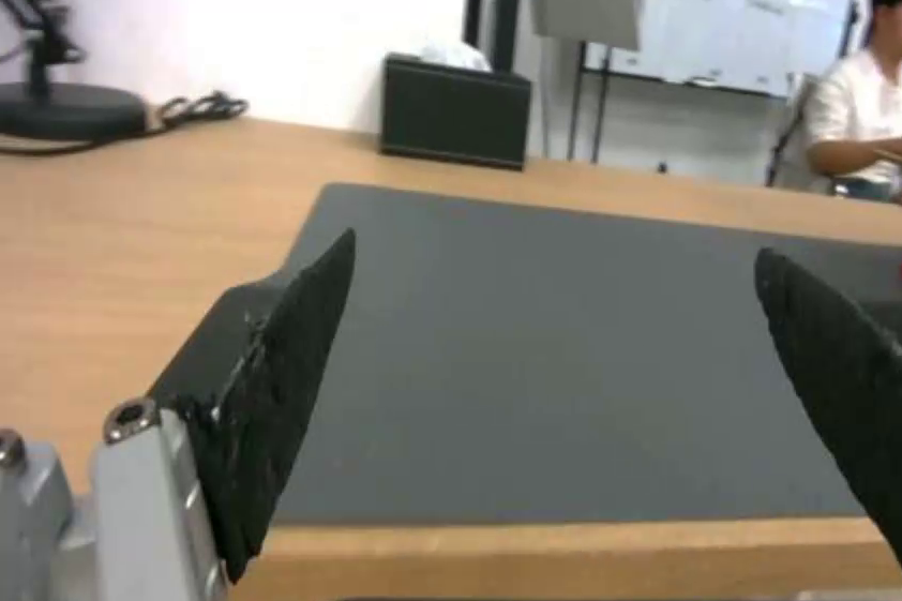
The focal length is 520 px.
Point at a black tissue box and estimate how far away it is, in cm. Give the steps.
Location: (454, 115)
Endpoints: (383, 102), (529, 120)
Size in pixels = √((529 − 383)² + (120 − 102)²) = 147 px
Physical size ≈ 19.9 cm
Depth = focal length × physical size ÷ size in pixels = 520 × 19.9 ÷ 147 = 70.4 cm
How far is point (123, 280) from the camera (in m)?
0.341
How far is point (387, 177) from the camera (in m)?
0.624
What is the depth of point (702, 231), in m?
0.625
